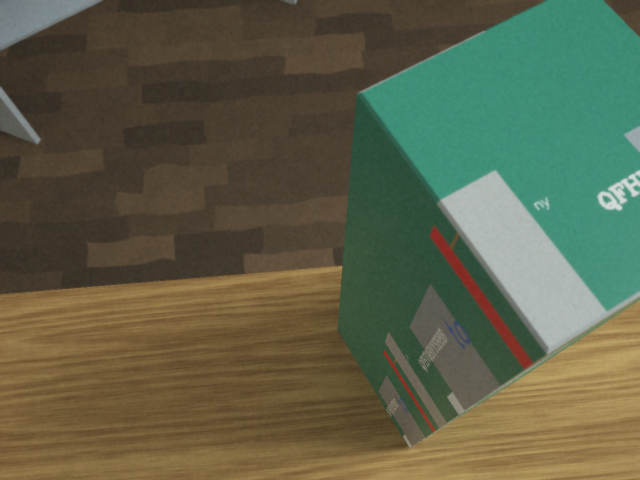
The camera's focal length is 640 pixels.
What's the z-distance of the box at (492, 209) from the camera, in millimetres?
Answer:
I'd estimate 133mm.
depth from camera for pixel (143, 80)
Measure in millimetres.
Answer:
That's 1481mm.
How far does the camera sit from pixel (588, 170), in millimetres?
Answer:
136mm.
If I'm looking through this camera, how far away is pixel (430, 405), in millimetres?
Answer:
229mm from the camera.
